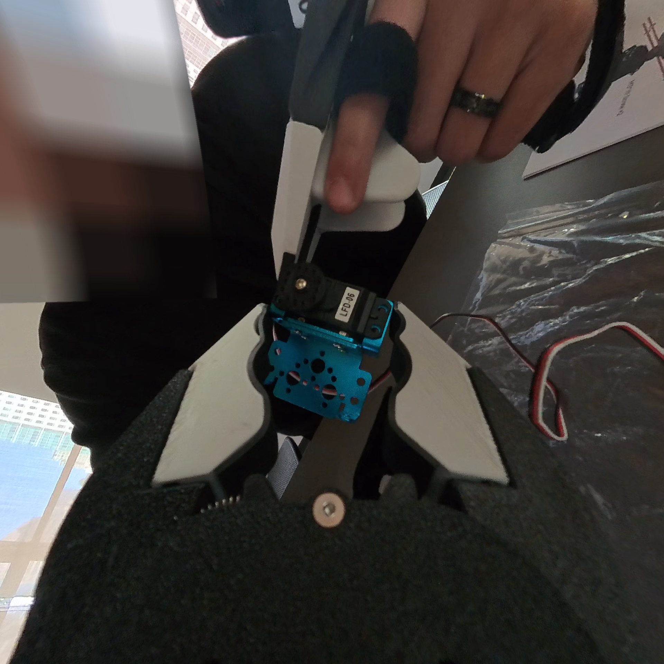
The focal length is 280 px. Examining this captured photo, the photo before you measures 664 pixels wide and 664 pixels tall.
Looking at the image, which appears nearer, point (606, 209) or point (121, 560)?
point (121, 560)

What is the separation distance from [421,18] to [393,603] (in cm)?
17.6

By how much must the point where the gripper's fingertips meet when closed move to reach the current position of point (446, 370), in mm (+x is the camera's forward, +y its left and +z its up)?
(-63, -38, -28)

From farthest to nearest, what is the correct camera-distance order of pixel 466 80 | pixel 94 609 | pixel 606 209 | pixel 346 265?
pixel 346 265
pixel 606 209
pixel 466 80
pixel 94 609

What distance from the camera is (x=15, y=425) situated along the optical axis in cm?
140.6

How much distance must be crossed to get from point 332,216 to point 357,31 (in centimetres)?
7.0

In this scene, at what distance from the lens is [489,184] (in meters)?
0.220

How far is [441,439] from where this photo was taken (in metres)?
0.068

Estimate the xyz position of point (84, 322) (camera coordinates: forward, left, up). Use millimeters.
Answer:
(298, 265, 10)

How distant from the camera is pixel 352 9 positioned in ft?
0.331

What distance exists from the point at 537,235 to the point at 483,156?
0.061m

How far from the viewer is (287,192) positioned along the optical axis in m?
0.119

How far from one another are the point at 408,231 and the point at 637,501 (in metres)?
0.333

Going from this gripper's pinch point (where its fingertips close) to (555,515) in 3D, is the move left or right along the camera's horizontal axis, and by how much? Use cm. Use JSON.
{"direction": "right", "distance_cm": 4.4}

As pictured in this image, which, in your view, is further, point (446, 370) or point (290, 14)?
point (290, 14)

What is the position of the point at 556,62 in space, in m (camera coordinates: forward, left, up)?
(0.111, -0.090, 0.107)

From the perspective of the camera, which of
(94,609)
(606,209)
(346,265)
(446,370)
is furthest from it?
(346,265)

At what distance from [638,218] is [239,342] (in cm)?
18.6

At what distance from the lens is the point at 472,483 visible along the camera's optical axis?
0.060 metres

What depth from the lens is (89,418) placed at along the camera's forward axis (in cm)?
31.3

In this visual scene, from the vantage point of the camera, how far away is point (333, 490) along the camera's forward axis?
219 mm

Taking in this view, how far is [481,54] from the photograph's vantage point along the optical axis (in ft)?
0.367

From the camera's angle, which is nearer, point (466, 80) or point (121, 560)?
point (121, 560)

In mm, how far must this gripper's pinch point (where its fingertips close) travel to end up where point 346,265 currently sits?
202

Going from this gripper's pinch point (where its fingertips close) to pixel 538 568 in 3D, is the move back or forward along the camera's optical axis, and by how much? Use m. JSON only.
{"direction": "back", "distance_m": 0.105}

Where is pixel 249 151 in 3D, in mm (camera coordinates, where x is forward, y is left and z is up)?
(299, 88, 194)

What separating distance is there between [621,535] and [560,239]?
13.8 centimetres
